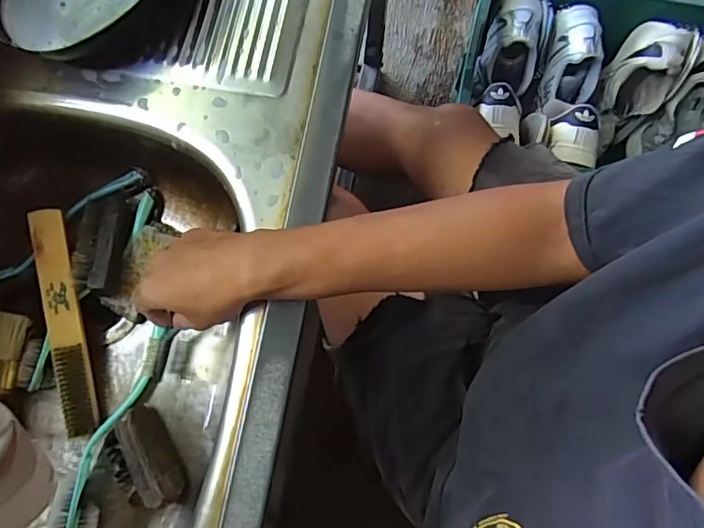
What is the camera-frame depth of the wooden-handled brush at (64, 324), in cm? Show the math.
Opposite edges: (42, 209), (85, 437)
Physical span across the view ≈ 23.1 cm
Span in the image = √((85 − 42)² + (437 − 209)²) = 232 px
Focal length ≈ 530 px
Distance from the camera = focal length × physical span / span in the image = 530 × 23.1 / 232 = 52.8 cm
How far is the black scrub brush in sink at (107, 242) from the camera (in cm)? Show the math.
Opposite edges: (116, 193), (100, 295)
Physical span across the view ≈ 10.7 cm
Span in the image = √((116 − 100)² + (295 − 193)²) = 103 px
Distance from the camera = focal length × physical span / span in the image = 530 × 10.7 / 103 = 55.1 cm
